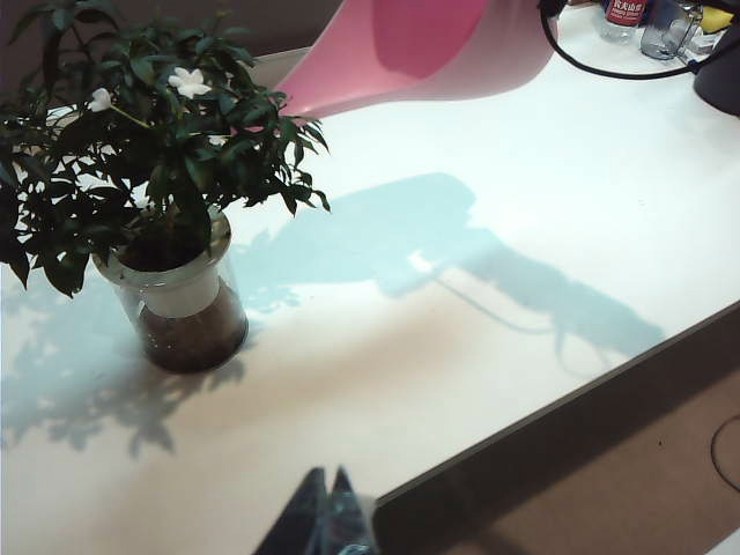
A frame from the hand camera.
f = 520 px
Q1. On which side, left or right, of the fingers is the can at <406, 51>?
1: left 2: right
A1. 2: right

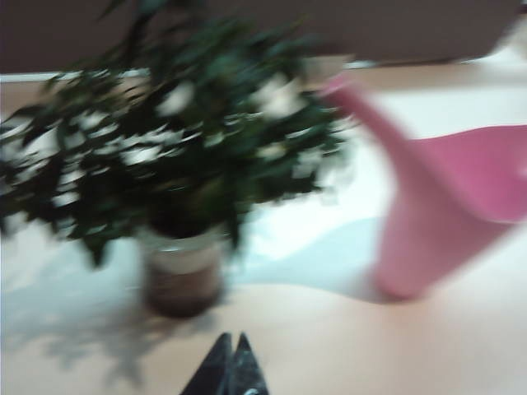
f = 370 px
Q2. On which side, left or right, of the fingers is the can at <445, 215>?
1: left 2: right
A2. 2: right

